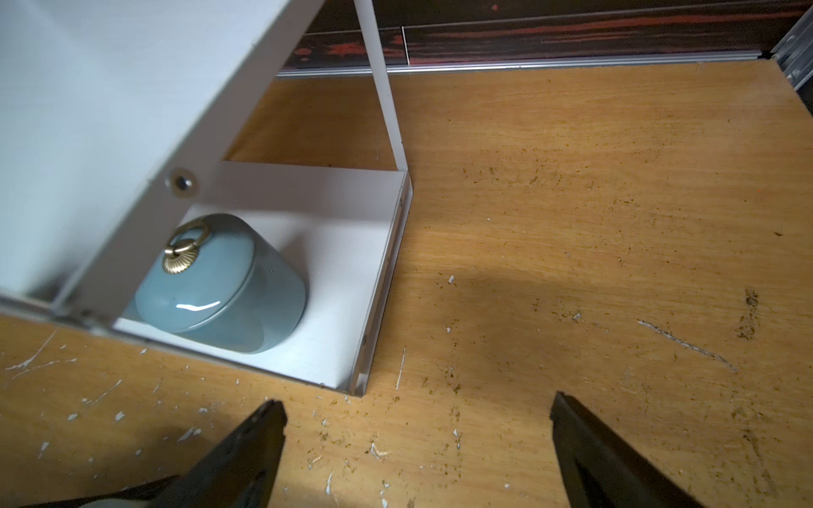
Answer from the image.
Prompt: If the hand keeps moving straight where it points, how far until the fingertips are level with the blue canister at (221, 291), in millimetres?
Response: About 75 millimetres along the axis.

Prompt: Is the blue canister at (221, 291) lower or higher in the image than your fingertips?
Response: In the image, the blue canister at (221, 291) appears higher than the fingertips.

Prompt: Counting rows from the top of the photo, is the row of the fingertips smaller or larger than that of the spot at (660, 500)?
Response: The row number is smaller for the fingertips.

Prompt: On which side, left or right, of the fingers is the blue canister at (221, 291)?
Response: That's left.

